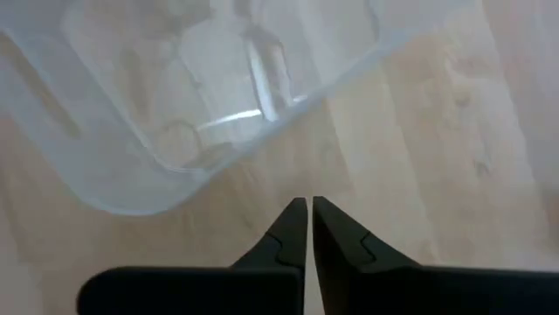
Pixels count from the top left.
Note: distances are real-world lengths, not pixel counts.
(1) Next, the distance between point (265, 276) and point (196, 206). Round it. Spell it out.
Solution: six inches
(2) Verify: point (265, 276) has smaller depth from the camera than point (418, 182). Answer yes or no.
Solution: yes
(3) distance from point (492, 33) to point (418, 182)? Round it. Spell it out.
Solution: five inches
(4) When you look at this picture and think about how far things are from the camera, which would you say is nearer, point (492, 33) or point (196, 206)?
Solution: point (196, 206)
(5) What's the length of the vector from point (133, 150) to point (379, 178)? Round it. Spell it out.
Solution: six inches
